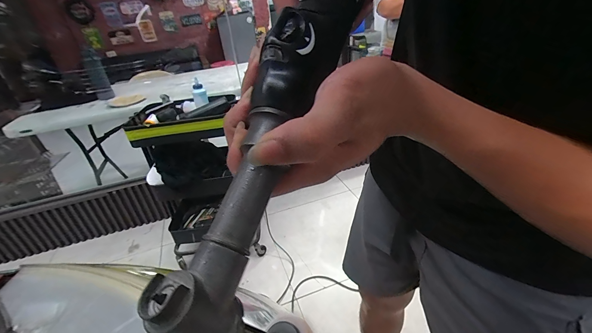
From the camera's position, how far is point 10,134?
1409 mm

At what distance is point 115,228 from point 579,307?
204.3 centimetres

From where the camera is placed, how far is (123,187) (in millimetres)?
1607

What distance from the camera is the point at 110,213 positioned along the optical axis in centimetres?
166.3

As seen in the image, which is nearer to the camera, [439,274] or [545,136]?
[545,136]

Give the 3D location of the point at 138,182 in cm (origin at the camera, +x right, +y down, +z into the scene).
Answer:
(-95.1, 9.8, 164.6)

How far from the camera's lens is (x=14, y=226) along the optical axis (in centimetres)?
156.6

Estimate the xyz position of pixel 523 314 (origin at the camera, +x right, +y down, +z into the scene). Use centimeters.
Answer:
(28.3, 18.4, 33.8)

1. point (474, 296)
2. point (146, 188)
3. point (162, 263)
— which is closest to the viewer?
point (474, 296)

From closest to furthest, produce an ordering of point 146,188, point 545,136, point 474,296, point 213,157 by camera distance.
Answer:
point 545,136 < point 474,296 < point 213,157 < point 146,188

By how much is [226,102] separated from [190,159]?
28.1cm

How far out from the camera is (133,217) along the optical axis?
1.714 meters

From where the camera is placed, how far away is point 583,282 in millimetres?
280

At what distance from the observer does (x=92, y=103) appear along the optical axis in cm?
158.7

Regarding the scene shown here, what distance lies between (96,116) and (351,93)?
1771 mm

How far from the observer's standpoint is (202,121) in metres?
1.079

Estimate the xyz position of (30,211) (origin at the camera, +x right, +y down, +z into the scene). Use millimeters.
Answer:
(-1494, 253, 1532)

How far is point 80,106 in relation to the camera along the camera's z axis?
157.1cm

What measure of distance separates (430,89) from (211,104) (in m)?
1.053

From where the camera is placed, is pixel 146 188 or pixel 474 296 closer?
pixel 474 296

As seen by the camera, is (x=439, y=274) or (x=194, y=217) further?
(x=194, y=217)

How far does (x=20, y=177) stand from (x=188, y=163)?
1391 mm

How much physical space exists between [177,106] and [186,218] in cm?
62.4
